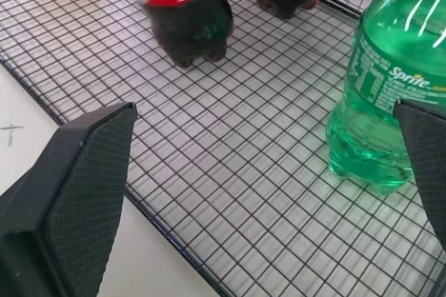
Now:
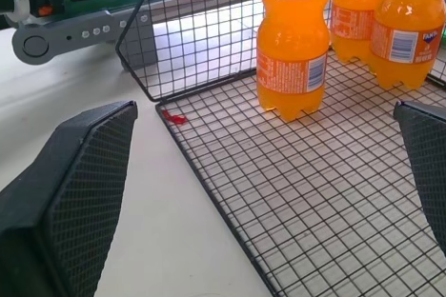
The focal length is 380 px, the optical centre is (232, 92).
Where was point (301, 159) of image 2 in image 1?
[67, 0]
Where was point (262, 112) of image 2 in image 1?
out of view
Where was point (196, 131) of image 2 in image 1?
out of view
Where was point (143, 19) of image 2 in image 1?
out of view
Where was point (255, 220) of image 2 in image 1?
[18, 46]
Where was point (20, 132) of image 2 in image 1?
out of view
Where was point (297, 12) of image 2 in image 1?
out of view
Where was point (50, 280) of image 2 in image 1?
on the gripper
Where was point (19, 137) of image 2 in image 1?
out of view
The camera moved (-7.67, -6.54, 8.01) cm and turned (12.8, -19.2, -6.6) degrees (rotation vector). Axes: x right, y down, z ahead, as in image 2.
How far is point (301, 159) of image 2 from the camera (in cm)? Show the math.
Match in image 1: (67, 0)
Lens distortion: small
Without the rotation = (67, 0) rotated by (-12.8, 19.2, 6.6) degrees = (212, 81)
Disparity in x = 212 - 301 = -89 px
Pixels from centre = 212 - 232 = -20 px
Depth = (focal length × move right - pixels from centre × move ahead) / disparity = (380 × (-7.67) - (-20) × 8.01) / (-89) = (-2914.6 - (-160.2)) / (-89) = -2754.4 / (-89) = 30.9 cm
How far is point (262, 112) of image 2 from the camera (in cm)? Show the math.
Match in image 1: out of view, so can't triangulate
Depth by eye ≈ 35.9 cm
